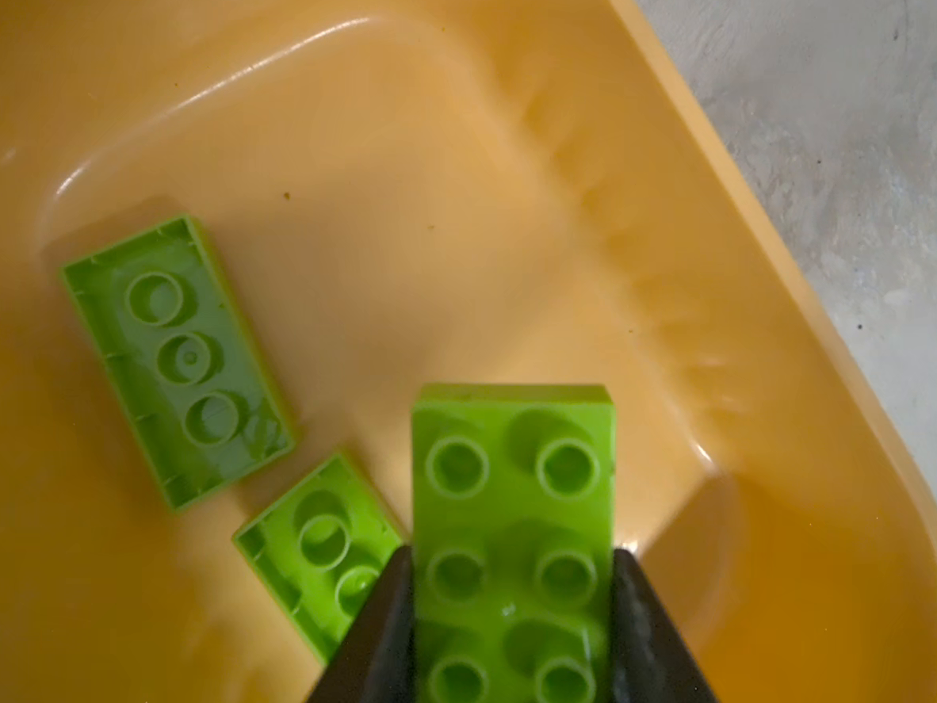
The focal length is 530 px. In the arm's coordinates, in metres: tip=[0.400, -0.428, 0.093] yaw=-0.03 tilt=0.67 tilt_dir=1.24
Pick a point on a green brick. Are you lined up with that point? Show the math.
Green brick: pixel (513, 448)
Spot straight below the gripper: (513, 584)
Gap right in the image ≈ -0.004 m
Gap up in the image ≈ 0.024 m
Image right, in the arm's axes = (cos(yaw), sin(yaw)) = (cos(-0.03), sin(-0.03)) = (1.000, -0.030)
Image up, in the arm's axes = (-sin(yaw), cos(yaw)) = (0.030, 1.000)
Move = gap right * image right + gap up * image up = -0.004 * (1.000, -0.030) + 0.024 * (0.030, 1.000) = (-0.003, 0.024) m
New position = tip + move = (0.400, -0.428) + (-0.003, 0.024) = (0.397, -0.404) m
Length of the move = sqrt((-0.003)^2 + 0.024^2) = 0.024 m
Lined up (within 0.02 m)? 0.024 >= 0.02, so no
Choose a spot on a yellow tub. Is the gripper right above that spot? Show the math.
Yellow tub: pixel (307, 29)
Spot straight below the gripper: (513, 584)
Gap right in the image ≈ -0.049 m
Gap up in the image ≈ 0.129 m
Image right, in the arm's axes = (cos(yaw), sin(yaw)) = (cos(-0.03), sin(-0.03)) = (1.000, -0.030)
Image up, in the arm's axes = (-sin(yaw), cos(yaw)) = (0.030, 1.000)
Move = gap right * image right + gap up * image up = -0.049 * (1.000, -0.030) + 0.129 * (0.030, 1.000) = (-0.045, 0.130) m
New position = tip + move = (0.400, -0.428) + (-0.045, 0.130) = (0.355, -0.298) m
Length of the move = sqrt((-0.045)^2 + 0.130^2) = 0.138 m
Lined up (within 0.02 m)? 0.138 >= 0.02, so no
